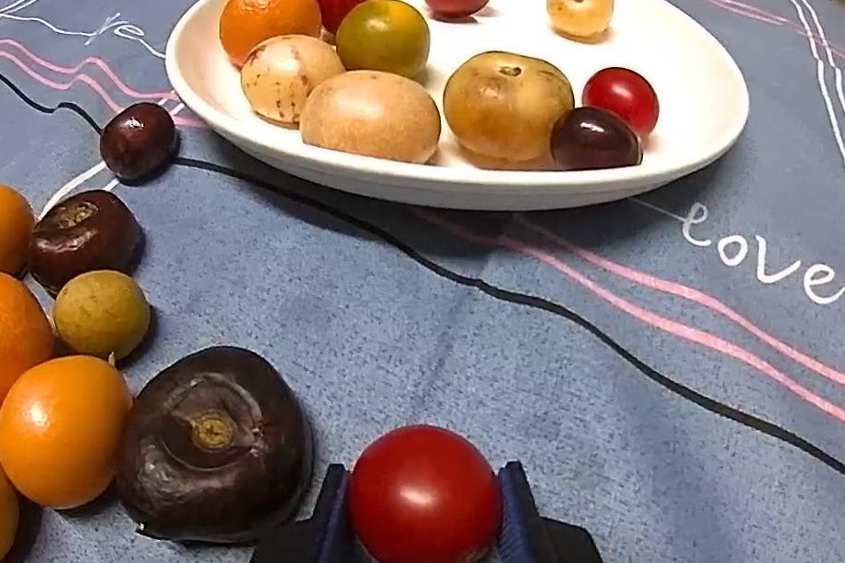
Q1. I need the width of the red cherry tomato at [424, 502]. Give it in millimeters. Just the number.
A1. 31

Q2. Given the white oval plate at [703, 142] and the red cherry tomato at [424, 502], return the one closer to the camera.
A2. red cherry tomato

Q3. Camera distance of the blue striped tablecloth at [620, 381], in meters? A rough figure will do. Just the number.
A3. 0.14

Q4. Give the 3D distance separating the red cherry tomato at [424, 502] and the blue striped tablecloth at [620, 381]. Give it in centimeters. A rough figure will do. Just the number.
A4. 7

